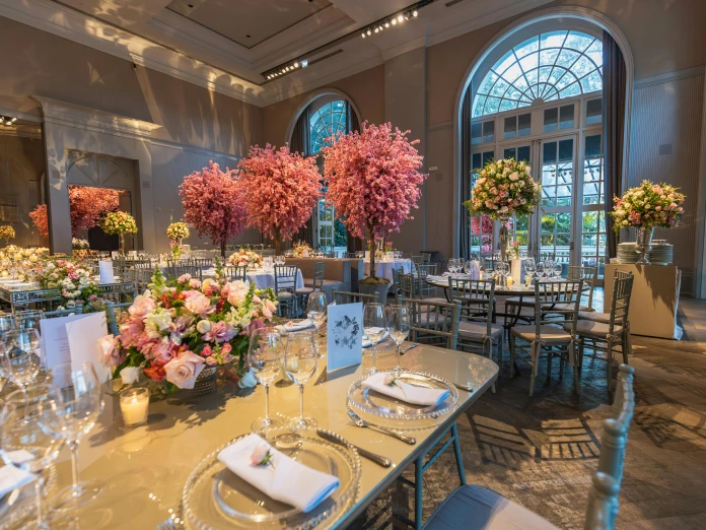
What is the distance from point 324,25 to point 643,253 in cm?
891

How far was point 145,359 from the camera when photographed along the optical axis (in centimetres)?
108

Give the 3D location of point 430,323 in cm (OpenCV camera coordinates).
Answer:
(72, 54, 340)

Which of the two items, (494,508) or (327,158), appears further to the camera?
(327,158)

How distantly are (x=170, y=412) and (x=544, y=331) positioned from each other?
3.00 m

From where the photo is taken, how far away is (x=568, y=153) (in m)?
8.21

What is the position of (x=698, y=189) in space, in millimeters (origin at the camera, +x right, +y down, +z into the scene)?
(6295, -1377, 6525)

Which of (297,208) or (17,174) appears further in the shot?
(17,174)

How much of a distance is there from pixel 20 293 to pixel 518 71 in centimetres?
995

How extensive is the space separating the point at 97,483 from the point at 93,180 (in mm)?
10773

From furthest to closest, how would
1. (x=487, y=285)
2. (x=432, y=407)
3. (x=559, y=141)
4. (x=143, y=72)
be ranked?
(x=143, y=72)
(x=559, y=141)
(x=487, y=285)
(x=432, y=407)

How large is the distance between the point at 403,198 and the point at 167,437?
3.94m

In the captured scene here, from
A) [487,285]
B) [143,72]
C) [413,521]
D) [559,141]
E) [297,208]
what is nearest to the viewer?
[413,521]

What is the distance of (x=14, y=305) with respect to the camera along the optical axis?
11.1 feet

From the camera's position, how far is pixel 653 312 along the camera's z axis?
14.4 ft

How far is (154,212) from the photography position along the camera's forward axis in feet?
34.2

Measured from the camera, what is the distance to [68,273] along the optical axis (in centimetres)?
290

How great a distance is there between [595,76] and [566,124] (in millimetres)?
1035

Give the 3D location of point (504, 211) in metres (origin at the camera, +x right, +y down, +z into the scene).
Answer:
(1.62, -0.57, 3.89)

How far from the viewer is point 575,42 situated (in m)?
7.86

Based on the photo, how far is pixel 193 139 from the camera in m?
11.4

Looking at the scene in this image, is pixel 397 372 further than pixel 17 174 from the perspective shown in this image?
No

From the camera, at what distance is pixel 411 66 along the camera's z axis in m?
9.52
